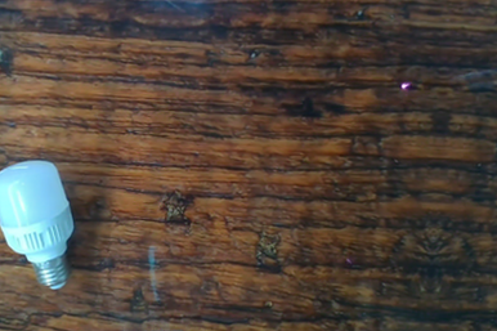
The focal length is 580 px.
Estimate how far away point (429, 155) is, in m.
0.442
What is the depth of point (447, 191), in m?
0.442
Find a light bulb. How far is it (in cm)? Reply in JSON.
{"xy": [30, 200], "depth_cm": 39.6}
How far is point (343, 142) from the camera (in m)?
0.442
